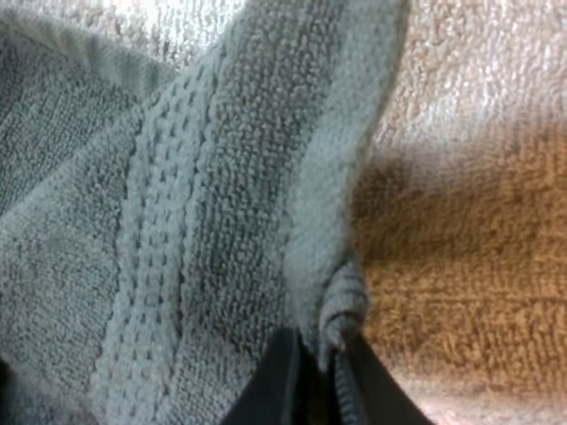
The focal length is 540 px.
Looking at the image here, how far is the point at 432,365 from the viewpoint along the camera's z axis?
144mm

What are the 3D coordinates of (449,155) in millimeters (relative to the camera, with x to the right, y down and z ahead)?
(40, -17, 137)

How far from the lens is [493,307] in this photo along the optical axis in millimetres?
139

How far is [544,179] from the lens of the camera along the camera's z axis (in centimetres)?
13.1

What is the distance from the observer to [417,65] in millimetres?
136

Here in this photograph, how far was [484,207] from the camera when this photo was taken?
13.6 centimetres

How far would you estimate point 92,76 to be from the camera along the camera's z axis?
165mm

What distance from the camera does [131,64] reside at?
0.16 meters

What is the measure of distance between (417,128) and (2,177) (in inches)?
5.19

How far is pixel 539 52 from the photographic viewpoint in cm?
12.8

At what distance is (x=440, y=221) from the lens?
5.51 inches

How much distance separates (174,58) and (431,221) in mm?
87

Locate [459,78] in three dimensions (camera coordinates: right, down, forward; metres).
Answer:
(0.042, -0.035, 0.134)

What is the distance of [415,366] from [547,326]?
0.03 m

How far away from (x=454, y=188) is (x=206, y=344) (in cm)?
7.6

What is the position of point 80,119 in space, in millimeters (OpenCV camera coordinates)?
(-64, -31, 166)

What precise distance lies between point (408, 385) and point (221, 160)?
0.08m
